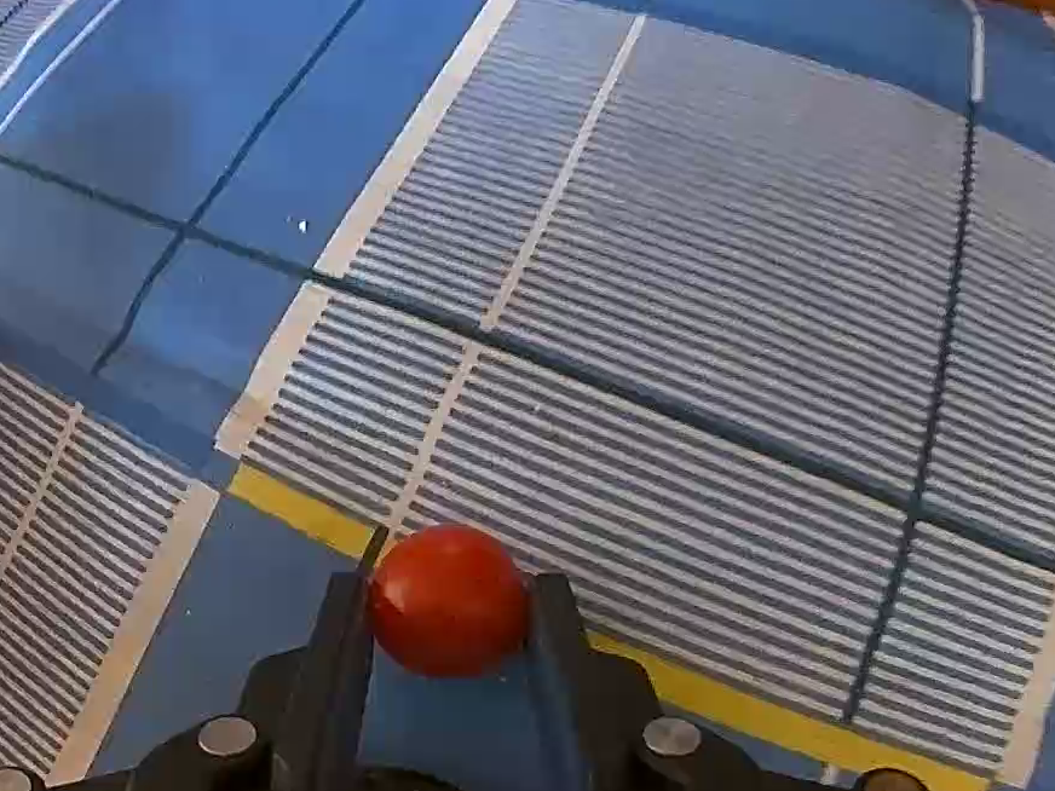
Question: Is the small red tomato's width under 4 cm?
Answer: yes

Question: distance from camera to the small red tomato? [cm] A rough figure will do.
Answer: about 11 cm

